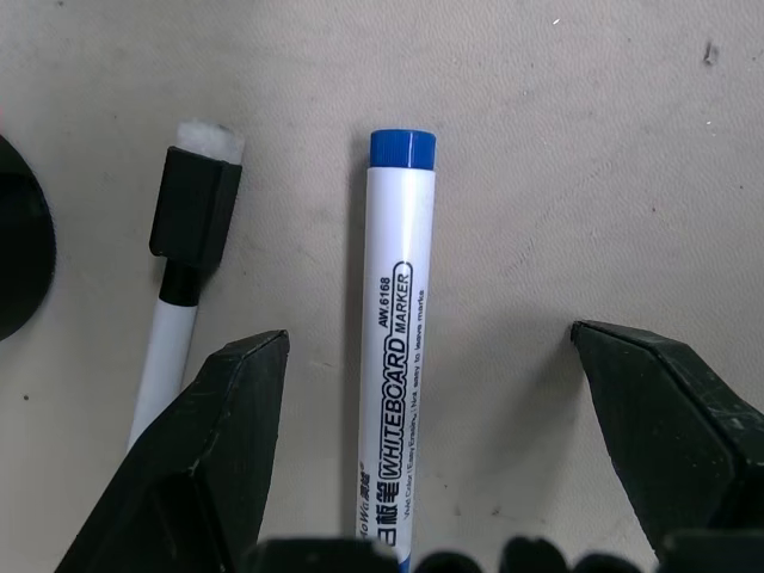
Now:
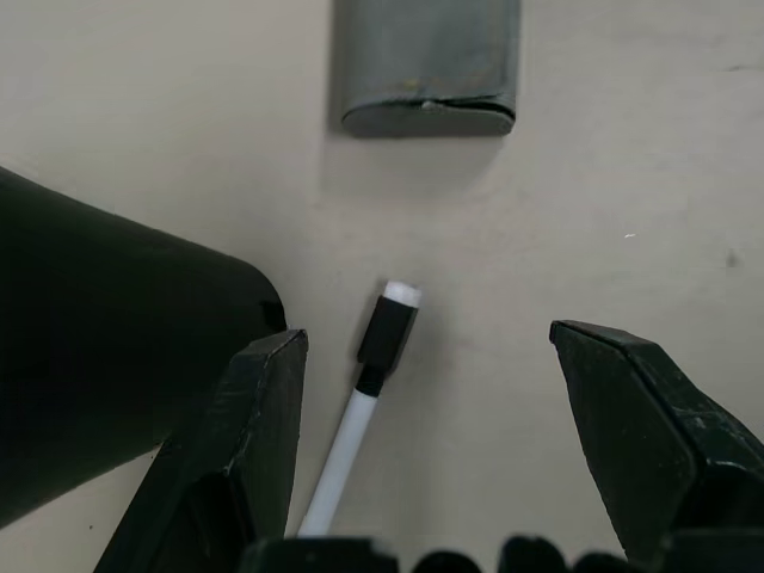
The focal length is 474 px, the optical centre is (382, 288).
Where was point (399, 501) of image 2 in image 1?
hidden
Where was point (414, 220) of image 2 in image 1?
[220, 12]
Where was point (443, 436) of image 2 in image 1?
[302, 348]
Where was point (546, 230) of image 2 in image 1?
[432, 18]
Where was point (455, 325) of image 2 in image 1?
[302, 185]
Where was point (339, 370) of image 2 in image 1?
[141, 269]
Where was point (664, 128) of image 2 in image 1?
out of view
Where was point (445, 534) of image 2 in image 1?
[320, 471]
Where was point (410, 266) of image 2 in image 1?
[222, 95]
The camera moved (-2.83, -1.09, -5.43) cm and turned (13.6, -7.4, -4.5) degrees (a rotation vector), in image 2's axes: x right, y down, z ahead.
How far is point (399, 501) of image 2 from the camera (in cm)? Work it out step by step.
Same point in image 1: hidden, so can't triangulate
Estimated depth ≈ 17.0 cm
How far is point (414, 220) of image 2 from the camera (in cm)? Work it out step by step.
Same point in image 1: (220, 12)
Lens distortion: small
Without the rotation = (220, 12) rotated by (-13.6, 7.4, 4.5) degrees = (313, 145)
Shift in x = 313 - 414 = -101 px
Pixels from centre = 313 - 382 = -69 px
Depth = (focal length · move right - pixels from centre · move ahead) / shift = (474 · (-2.83) - (-69) · (-5.43)) / (-101) = (-1341.42 - 374.67) / (-101) = -1716.09 / (-101) = 17.0 cm
